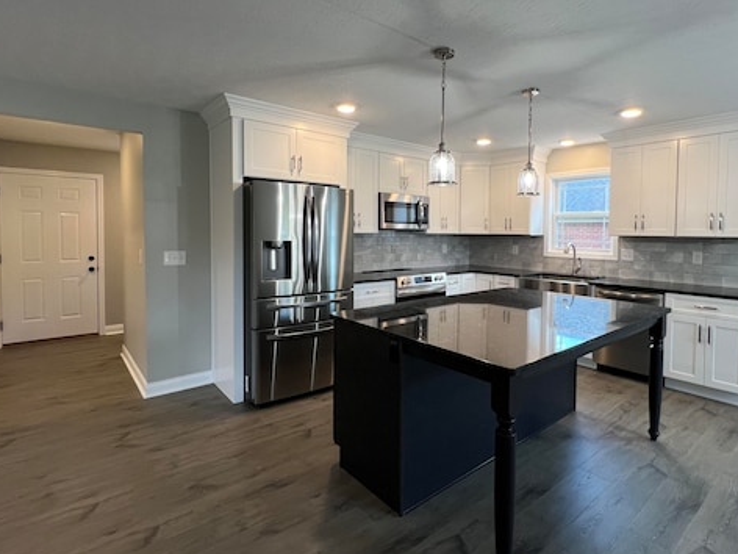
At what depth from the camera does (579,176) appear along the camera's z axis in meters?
4.79

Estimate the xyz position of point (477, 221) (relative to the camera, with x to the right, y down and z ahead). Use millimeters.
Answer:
(1401, -721, 5486)

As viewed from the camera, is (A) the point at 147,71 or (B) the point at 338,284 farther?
(B) the point at 338,284

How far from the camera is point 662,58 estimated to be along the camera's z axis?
7.55 ft

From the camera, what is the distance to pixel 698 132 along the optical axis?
3520 millimetres

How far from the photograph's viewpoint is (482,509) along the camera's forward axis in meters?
2.23

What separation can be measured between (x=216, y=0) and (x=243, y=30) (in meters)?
0.28

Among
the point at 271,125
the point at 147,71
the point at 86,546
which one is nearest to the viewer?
the point at 86,546

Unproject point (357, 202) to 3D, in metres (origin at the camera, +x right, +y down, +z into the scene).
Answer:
(-0.11, -0.79, 4.57)

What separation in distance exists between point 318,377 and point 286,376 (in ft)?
0.93

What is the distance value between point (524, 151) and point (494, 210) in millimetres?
803

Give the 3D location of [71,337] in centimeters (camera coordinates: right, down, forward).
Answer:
(-372, 73, 593)

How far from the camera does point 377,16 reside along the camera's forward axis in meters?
1.97

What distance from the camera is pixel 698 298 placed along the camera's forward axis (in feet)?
11.3

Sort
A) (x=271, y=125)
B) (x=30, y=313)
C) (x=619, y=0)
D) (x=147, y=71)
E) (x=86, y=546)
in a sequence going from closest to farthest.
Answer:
1. (x=619, y=0)
2. (x=86, y=546)
3. (x=147, y=71)
4. (x=271, y=125)
5. (x=30, y=313)

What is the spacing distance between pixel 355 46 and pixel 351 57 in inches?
6.1

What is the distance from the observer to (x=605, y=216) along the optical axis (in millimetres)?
4608

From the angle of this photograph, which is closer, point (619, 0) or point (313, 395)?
point (619, 0)

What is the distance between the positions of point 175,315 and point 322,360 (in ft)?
4.28

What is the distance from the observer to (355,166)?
4548 millimetres

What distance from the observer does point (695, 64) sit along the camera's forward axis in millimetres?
2371

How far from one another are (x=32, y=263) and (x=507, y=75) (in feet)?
19.3

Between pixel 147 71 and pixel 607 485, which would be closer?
pixel 607 485
